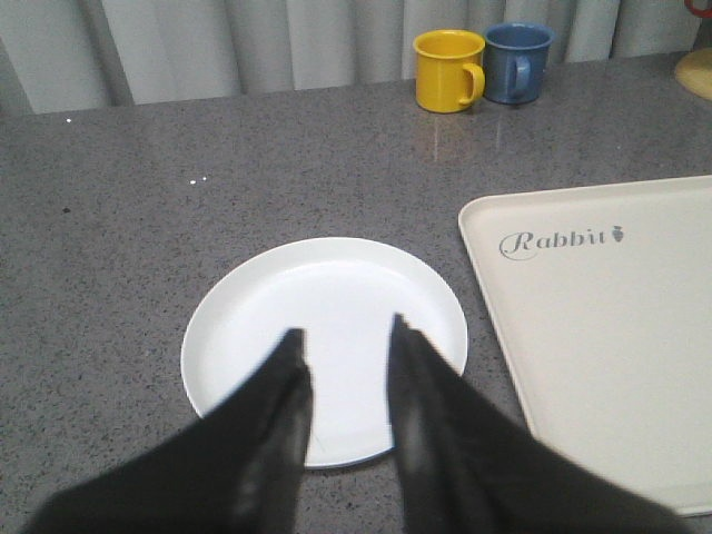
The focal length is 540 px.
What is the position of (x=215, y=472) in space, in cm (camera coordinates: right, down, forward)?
(-1.7, 2.8, 6.7)

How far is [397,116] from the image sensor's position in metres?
0.61

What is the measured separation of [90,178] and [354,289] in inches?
12.50

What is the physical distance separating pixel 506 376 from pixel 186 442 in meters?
0.30

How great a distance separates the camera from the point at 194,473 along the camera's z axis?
2.63 inches

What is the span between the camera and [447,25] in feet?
2.13

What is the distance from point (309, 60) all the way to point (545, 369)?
0.47 metres

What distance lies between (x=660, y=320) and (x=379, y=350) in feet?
0.61

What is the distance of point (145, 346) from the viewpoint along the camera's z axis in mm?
382

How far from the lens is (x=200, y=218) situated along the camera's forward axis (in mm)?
490

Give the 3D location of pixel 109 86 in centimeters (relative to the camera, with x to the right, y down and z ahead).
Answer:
(-30.2, -19.1, 67.2)

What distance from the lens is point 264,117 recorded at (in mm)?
630

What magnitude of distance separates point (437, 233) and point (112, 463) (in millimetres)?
284

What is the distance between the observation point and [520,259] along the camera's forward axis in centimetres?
41.9

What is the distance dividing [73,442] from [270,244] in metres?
0.20

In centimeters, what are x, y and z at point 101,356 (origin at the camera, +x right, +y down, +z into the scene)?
(-17.6, 7.9, 37.8)

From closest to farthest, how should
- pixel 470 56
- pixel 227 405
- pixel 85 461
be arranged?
pixel 227 405, pixel 85 461, pixel 470 56

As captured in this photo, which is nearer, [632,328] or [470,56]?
[632,328]

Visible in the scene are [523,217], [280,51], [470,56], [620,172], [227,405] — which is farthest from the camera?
[280,51]

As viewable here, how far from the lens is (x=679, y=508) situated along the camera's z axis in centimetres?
27.3

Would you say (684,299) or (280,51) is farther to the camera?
(280,51)

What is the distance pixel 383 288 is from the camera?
1.348 feet

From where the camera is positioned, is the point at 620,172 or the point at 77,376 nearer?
the point at 77,376
